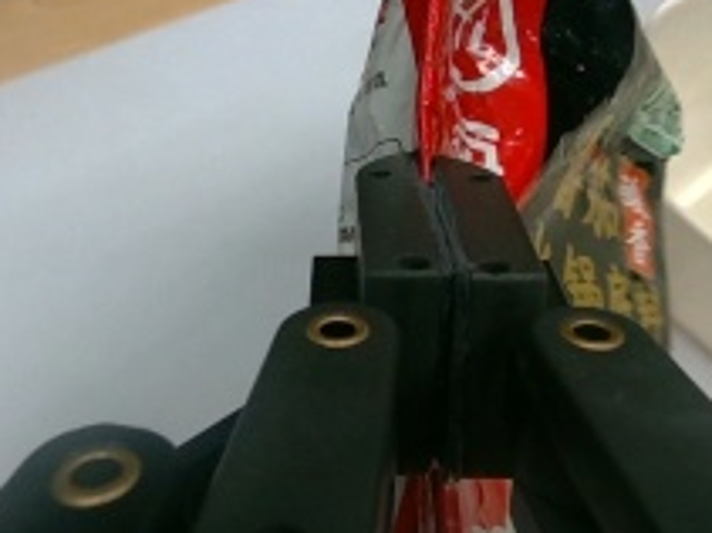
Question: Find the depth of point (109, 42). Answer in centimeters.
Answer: Approximately 33.1 cm

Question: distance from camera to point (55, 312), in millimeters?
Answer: Approximately 236 mm

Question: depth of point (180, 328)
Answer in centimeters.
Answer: Approximately 24.0 cm

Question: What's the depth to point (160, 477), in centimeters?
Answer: Approximately 6.1 cm

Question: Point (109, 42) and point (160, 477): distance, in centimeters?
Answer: Approximately 31.0 cm

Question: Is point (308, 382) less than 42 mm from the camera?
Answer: No

